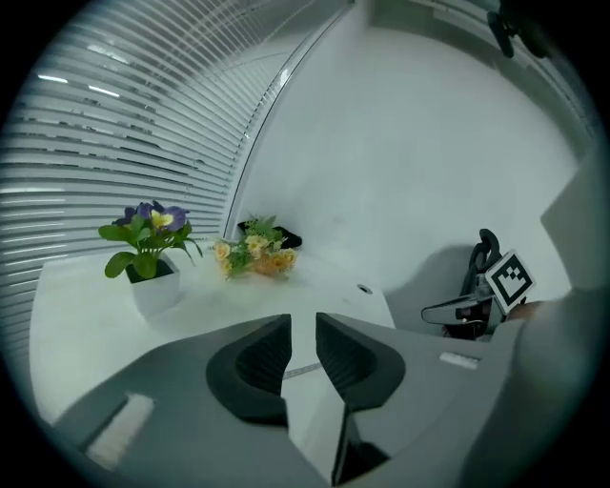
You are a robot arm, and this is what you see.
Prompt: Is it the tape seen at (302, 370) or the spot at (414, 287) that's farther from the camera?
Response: The spot at (414, 287).

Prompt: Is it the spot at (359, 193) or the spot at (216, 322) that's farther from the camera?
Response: The spot at (359, 193).

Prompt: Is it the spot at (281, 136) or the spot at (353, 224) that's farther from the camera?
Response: The spot at (353, 224).

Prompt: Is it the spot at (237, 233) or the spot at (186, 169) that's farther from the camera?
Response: The spot at (237, 233).

